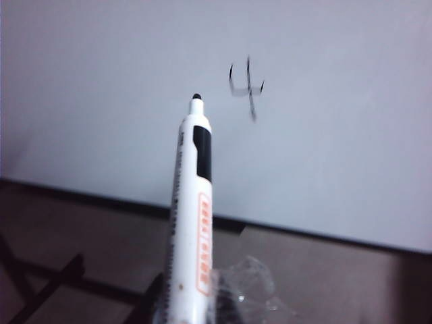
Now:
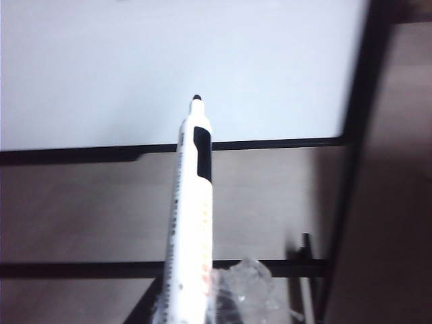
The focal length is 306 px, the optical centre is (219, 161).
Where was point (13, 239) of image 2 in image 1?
[102, 259]
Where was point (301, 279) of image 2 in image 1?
out of view
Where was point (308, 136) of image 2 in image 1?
[405, 249]
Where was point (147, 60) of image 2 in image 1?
[268, 161]
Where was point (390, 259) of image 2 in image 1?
out of view
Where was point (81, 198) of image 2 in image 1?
[163, 235]
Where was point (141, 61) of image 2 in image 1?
[263, 161]
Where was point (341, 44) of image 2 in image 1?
out of view
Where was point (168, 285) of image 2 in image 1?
on the gripper
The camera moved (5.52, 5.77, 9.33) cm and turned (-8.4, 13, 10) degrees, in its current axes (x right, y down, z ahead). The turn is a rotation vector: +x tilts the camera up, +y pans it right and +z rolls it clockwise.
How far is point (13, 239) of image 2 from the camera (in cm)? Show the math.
Match in image 1: (102, 259)
Lens distortion: small
With the camera's turn undone = (102, 259) rotated by (8.4, -13, -10) degrees = (38, 246)
Shift in x = 38 − 13 = 25 px
Pixels from centre = 38 − 219 = -181 px
Depth = (focal length × move right − pixels from centre × move ahead) ÷ shift = (306 × 5.52 − (-181) × 9.33) ÷ 25 = (1689.12 − (-1688.73)) ÷ 25 = 3377.85 ÷ 25 = 135.1 cm
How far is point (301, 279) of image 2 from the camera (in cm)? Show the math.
Match in image 1: out of view, so can't triangulate
Depth by eye ≈ 105.5 cm
